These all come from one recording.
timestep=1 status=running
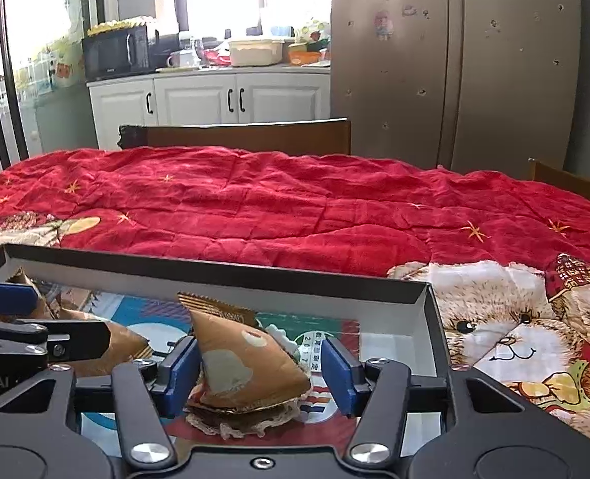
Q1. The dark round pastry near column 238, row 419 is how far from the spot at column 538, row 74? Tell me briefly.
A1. 54.2 inches or so.

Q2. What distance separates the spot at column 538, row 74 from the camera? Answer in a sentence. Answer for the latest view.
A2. It's roughly 39.2 inches from the lens.

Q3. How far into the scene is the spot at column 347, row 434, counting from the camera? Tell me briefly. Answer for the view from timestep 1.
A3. About 6.2 inches.

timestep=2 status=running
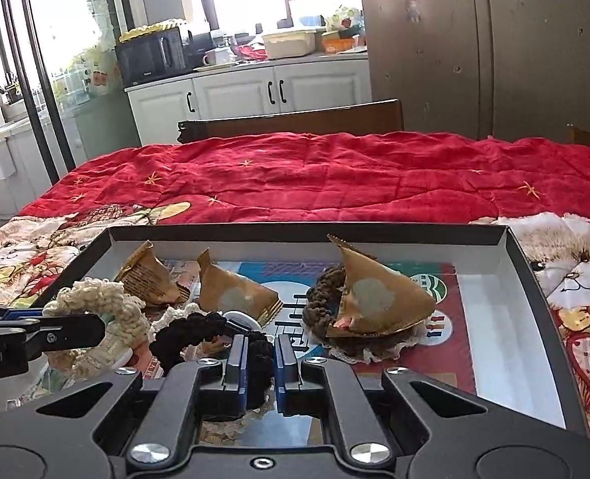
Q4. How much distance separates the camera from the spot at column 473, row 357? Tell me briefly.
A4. Roughly 7.3 inches from the viewpoint.

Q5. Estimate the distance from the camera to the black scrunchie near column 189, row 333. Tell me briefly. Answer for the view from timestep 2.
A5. Approximately 5.2 inches.

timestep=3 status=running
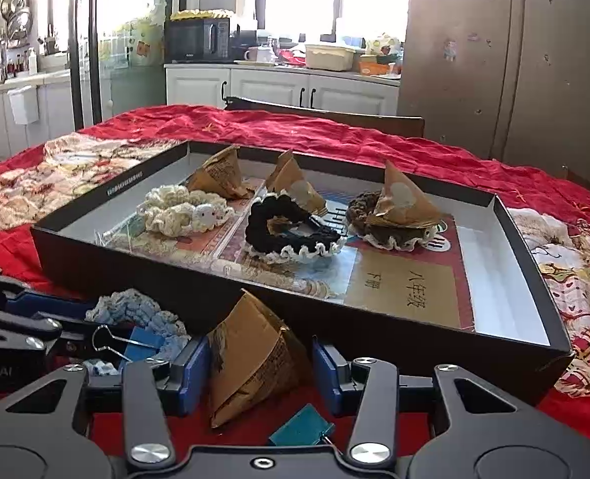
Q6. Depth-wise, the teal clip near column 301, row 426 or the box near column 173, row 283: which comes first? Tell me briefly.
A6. The teal clip, it seems.

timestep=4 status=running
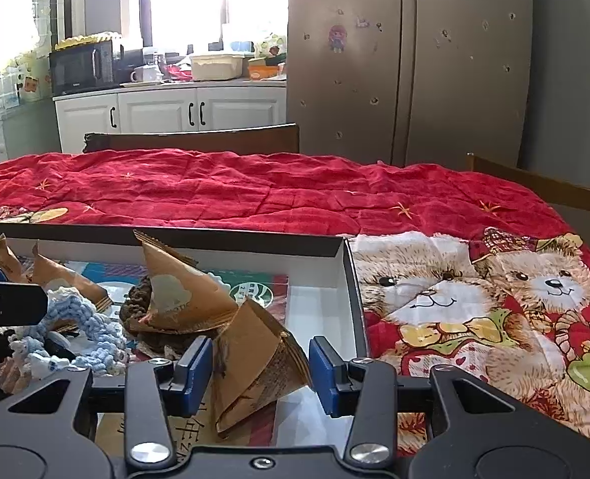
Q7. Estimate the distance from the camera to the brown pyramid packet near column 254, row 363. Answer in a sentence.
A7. The brown pyramid packet near column 254, row 363 sits about 5.9 inches away.

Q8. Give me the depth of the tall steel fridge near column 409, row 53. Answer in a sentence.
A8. The depth is 45.1 inches.

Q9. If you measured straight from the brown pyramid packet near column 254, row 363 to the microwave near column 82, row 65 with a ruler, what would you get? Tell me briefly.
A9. About 82.6 inches, straight-line.

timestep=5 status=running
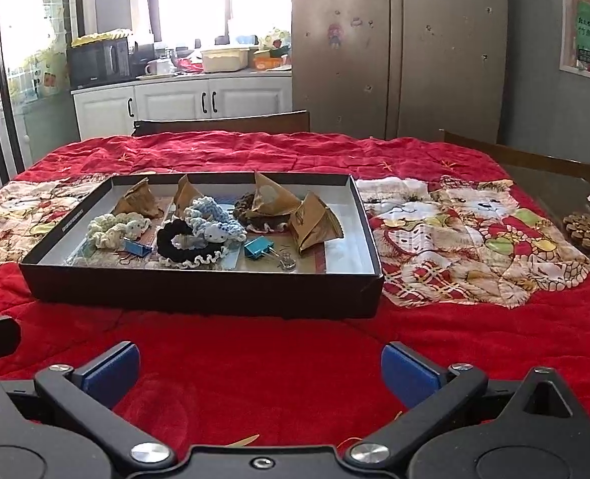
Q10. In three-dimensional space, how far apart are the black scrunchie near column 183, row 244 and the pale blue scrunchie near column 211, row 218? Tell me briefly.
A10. About 1.9 inches apart.

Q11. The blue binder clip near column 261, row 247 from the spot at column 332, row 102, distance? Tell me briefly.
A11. roughly 49.6 inches

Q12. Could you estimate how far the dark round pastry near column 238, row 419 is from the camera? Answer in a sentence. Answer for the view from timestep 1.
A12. The dark round pastry near column 238, row 419 sits about 6.0 inches away.

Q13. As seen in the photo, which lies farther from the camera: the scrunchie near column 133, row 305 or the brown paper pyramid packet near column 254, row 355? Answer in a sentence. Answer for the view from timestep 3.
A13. I'd go with the scrunchie.

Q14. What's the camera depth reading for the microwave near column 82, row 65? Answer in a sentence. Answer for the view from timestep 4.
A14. It's 63.9 inches away.

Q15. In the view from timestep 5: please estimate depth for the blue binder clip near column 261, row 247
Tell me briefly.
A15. Roughly 14.0 inches.

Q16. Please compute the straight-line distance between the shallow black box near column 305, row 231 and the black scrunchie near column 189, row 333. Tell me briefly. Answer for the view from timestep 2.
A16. Estimated: 5.8 inches.

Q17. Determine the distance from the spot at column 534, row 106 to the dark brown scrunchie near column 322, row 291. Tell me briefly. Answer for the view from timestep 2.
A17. Best guess: 50.8 inches.

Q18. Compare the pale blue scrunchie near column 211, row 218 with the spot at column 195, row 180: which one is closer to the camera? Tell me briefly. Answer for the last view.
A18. The pale blue scrunchie near column 211, row 218, I think.

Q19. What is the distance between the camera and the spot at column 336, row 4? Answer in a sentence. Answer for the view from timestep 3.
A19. It's 75.6 inches away.

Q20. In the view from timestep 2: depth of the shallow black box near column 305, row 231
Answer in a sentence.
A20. The depth is 10.4 inches.

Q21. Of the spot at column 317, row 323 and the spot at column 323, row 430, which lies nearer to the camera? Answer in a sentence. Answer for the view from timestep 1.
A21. The spot at column 323, row 430 is closer to the camera.

